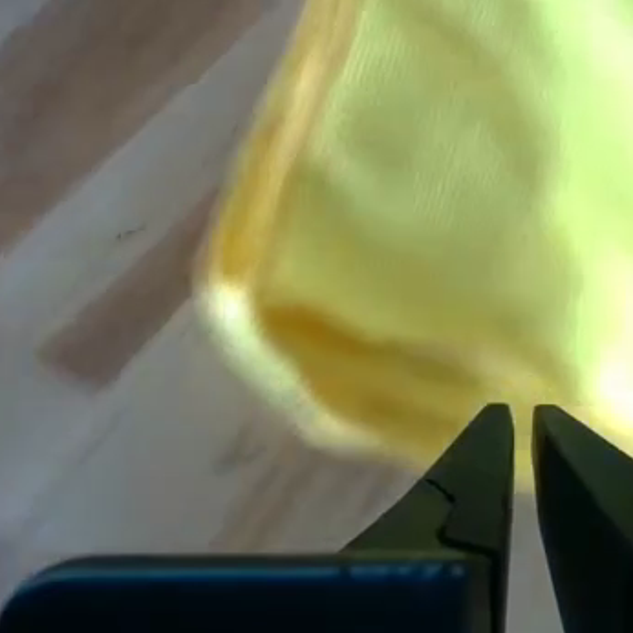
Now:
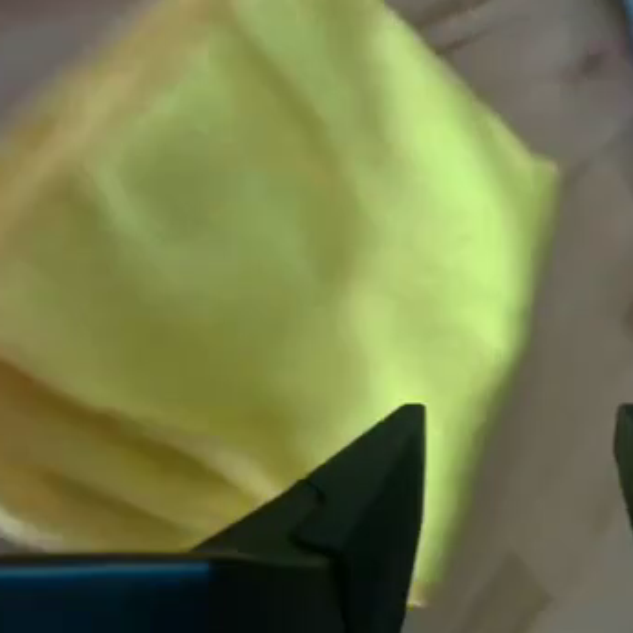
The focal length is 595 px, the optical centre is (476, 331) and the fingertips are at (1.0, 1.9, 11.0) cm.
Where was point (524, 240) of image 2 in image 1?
out of view
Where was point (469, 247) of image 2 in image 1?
out of view
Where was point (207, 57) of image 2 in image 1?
[370, 17]
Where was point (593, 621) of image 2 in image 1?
out of view
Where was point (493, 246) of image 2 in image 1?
out of view
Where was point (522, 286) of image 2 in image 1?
out of view
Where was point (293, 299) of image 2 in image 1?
[501, 217]
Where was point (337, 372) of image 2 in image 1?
[552, 270]
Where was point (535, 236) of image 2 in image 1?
out of view
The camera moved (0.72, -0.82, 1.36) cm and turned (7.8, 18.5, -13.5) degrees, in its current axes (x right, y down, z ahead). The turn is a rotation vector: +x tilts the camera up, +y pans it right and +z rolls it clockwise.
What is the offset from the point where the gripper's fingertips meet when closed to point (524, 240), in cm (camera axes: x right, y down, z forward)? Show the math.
Match in image 1: out of view, so can't triangulate
Depth ≈ 25.3 cm
Right of the camera = (x - centre x) · depth / focal length = (524 - 476) · 25.3 / 595 = 2.0 cm
Down from the camera = (y - centre y) · depth / focal length = (240 - 331) · 25.3 / 595 = -3.9 cm
From the fingertips = (right, down, depth) - fingertips = (2.0, -3.9, 25.3) - (1.0, 1.9, 11.0) = (1.0, -5.8, 14.3) cm
Would closing now pinch that exact spot? no
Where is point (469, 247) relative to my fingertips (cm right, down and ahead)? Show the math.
Match in image 1: out of view, so can't triangulate
Depth ≈ 23.9 cm
Right of the camera = (x - centre x) · depth / focal length = (469 - 476) · 23.9 / 595 = -0.3 cm
Down from the camera = (y - centre y) · depth / focal length = (247 - 331) · 23.9 / 595 = -3.4 cm
From the fingertips = (right, down, depth) - fingertips = (-0.3, -3.4, 23.9) - (1.0, 1.9, 11.0) = (-1.3, -5.3, 12.9) cm
Would closing now pinch that exact spot? no
